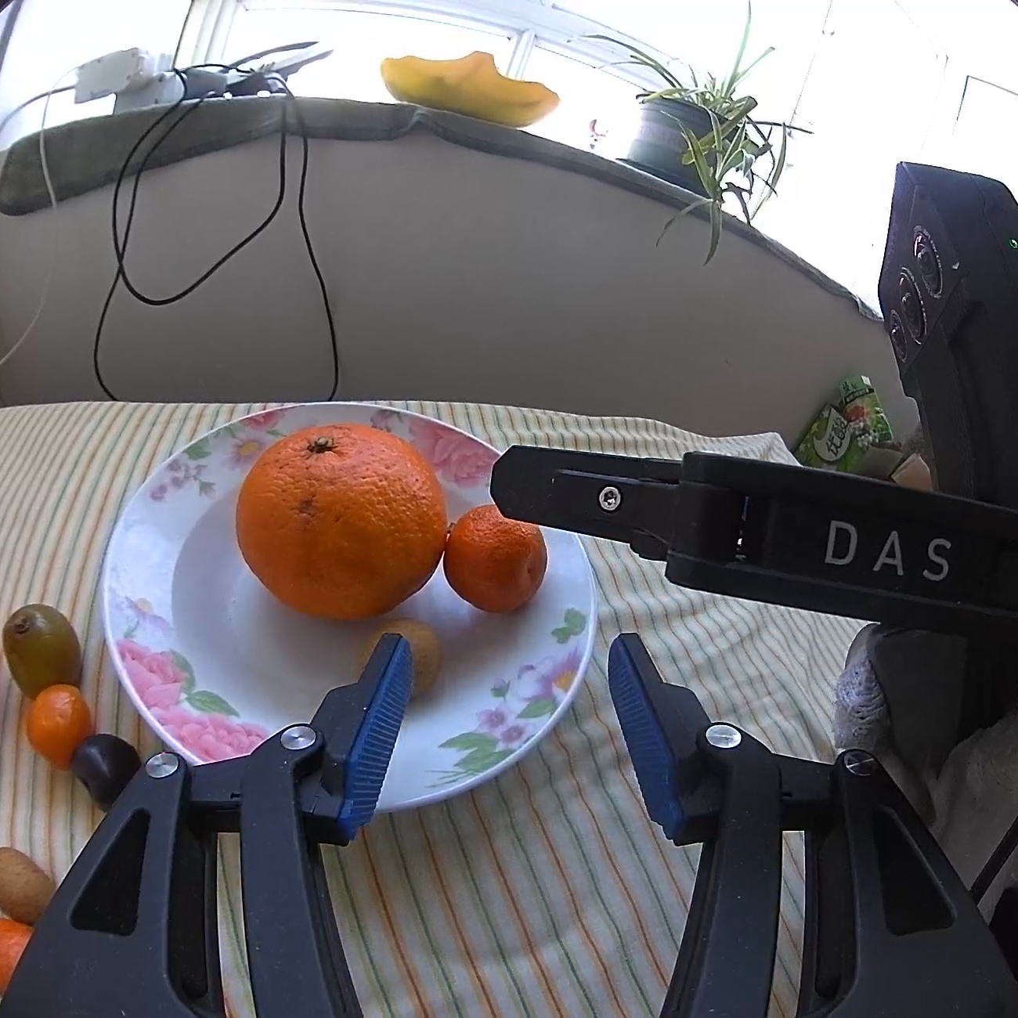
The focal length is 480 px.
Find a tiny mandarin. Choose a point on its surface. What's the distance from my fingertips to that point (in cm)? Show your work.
Where the fingertips would meet: at (509, 645), depth ≈ 13.1 cm
Tiny mandarin: at (496, 556), depth ≈ 15.7 cm
Forward = object depth − fingertip depth = 15.7 − 13.1 = 2.6 cm
Right of the fingertips ≈ -0.5 cm
Down from the fingertips ≈ -2.3 cm
Total distance = √(forward² + right² + down²) = √(2.6² + (-0.5)² + (-2.3)²) = 3.5 cm
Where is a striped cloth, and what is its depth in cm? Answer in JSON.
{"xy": [535, 892], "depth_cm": 11.6}
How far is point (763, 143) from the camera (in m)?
0.29
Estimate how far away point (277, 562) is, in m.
0.13
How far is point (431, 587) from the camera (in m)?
0.19
